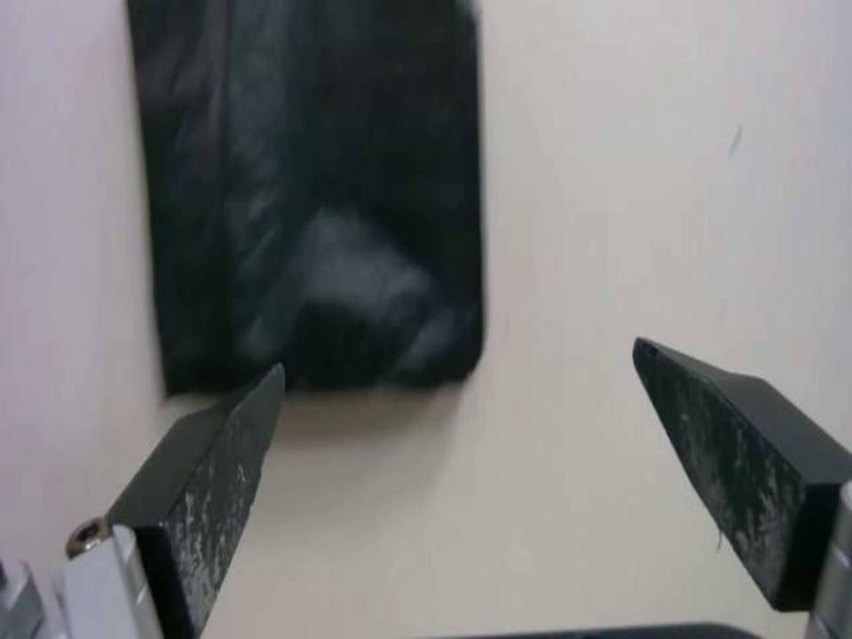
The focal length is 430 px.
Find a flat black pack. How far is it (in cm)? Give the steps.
Position in the image: (311, 196)
Edge pixels: (148, 197), (480, 191)
Apparent size = √((480 − 148)² + (197 − 191)²) = 332 px
Real size ≈ 31.6 cm
Distance from the camera = focal length × real size / apparent size = 430 × 31.6 / 332 = 40.9 cm
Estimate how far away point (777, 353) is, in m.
0.496
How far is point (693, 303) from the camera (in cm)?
48.4
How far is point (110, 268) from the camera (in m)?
0.451
